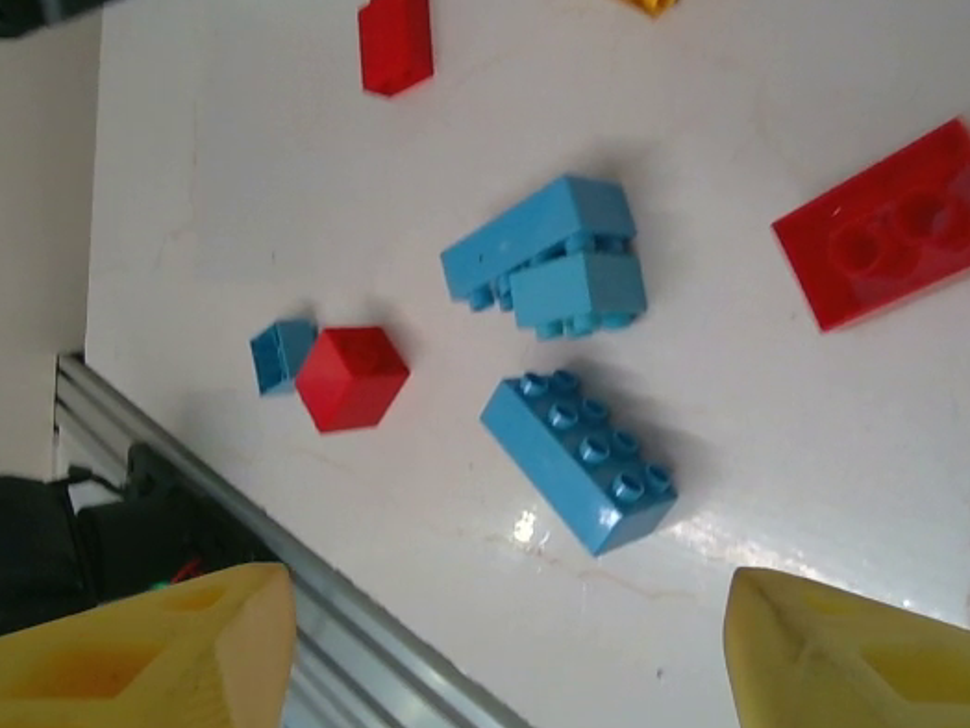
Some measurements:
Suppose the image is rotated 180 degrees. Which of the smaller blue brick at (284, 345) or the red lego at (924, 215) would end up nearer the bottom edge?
the red lego

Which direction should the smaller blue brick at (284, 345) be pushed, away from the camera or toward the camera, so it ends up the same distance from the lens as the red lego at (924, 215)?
toward the camera

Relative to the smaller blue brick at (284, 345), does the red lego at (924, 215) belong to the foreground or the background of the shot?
the foreground

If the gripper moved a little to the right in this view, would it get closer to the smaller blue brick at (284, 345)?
no

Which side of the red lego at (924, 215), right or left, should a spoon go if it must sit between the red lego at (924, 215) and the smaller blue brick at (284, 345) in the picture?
left

